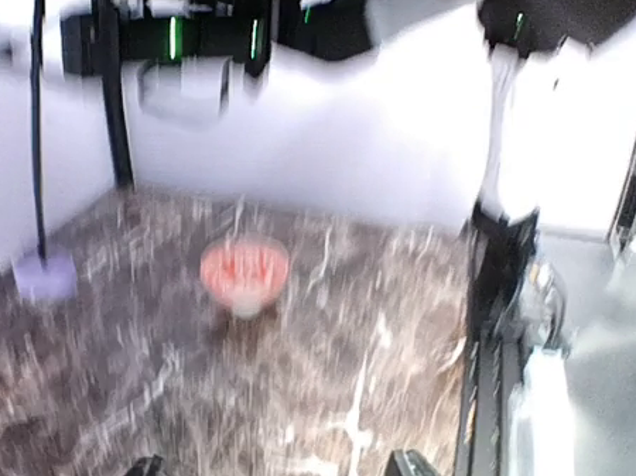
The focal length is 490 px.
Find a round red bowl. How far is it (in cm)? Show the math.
Pixel: (245, 276)
Opposite edges: (199, 276), (287, 276)
Size in pixels = 287 − 199 = 88 px
Real size ≈ 11.3 cm
Depth = focal length × real size ÷ size in pixels = 490 × 11.3 ÷ 88 = 62.9 cm
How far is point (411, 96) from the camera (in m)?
0.759
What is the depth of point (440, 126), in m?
0.765
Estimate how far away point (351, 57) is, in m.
0.359
